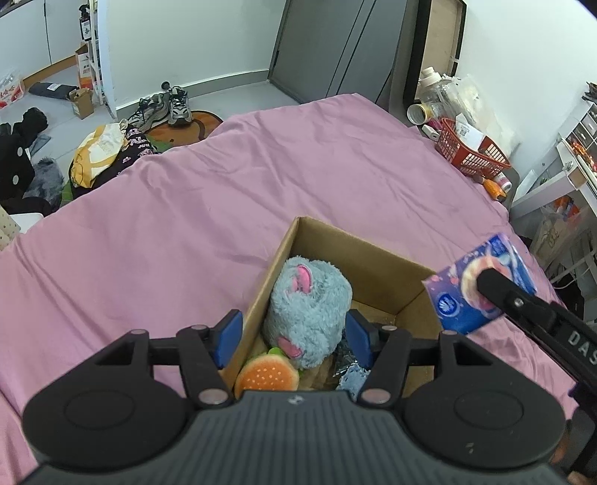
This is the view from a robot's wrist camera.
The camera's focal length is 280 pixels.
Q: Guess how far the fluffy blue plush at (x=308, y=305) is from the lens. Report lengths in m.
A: 0.224 m.
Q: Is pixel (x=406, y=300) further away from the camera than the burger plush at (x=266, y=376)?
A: yes
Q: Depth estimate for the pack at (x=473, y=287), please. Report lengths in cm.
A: 15.2 cm from the camera.
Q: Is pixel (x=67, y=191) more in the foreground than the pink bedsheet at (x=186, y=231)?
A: no
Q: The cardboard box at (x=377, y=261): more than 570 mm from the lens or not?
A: no
